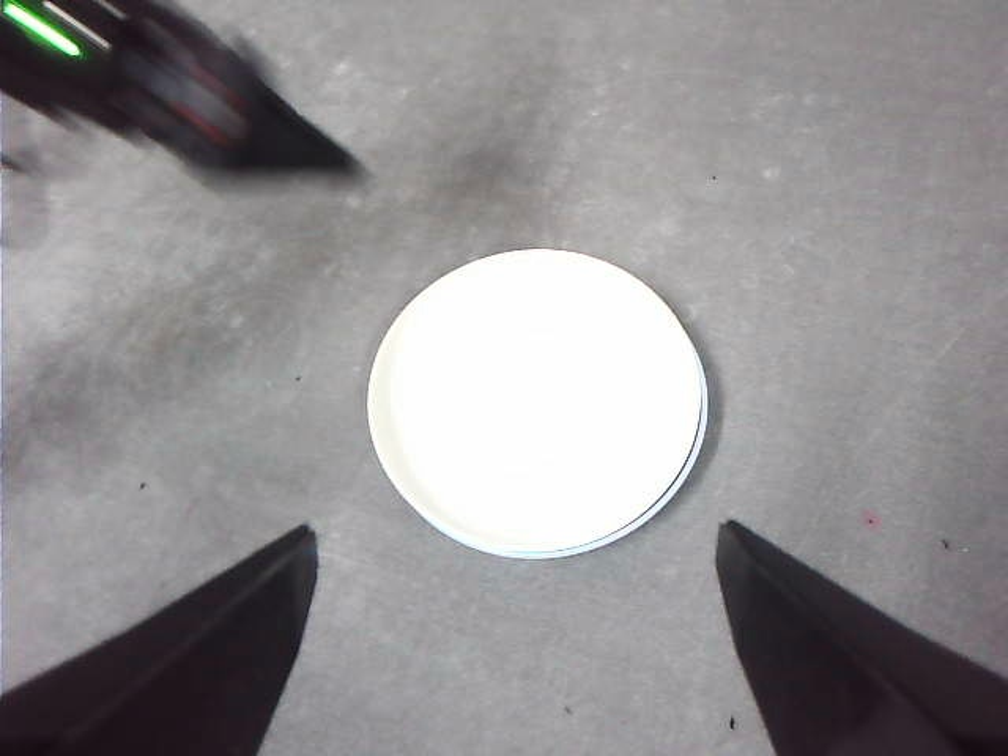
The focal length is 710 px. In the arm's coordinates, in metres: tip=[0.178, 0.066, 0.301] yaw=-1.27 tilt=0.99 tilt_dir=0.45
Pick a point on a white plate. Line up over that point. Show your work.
White plate: pixel (536, 400)
Going straight down, the gripper lands: below the picture
Error right in the picture ≈ -0.045 m
Error up in the picture ≈ 0.202 m
Picture right, in the arm's axes = (cos(yaw), sin(yaw)) = (cos(-1.27), sin(-1.27)) = (0.296, -0.955)
Picture up, in the arm's axes = (-sin(yaw), cos(yaw)) = (0.955, 0.296)
Move = error right · picture right + error up · picture up = -0.045 · (0.296, -0.955) + 0.202 · (0.955, 0.296) = (0.180, 0.103) m
New position = tip + move = (0.178, 0.066) + (0.180, 0.103) = (0.358, 0.169) m
Distance to move = √(0.180² + 0.103²) = 0.207 m
Lined up to begin with (within 0.02 m)? 0.207 ≥ 0.02, so no
